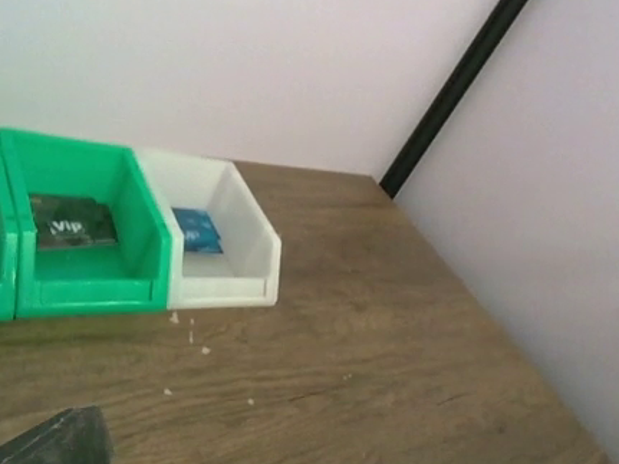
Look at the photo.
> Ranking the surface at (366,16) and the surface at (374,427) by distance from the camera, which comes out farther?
The surface at (366,16), it's more distant.
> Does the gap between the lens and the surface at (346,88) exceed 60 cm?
yep
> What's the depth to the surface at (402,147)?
103.0 cm.
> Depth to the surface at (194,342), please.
Approximately 54.6 cm.
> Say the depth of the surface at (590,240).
The depth is 78.0 cm.
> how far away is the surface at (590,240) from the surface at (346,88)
About 42.9 cm apart.
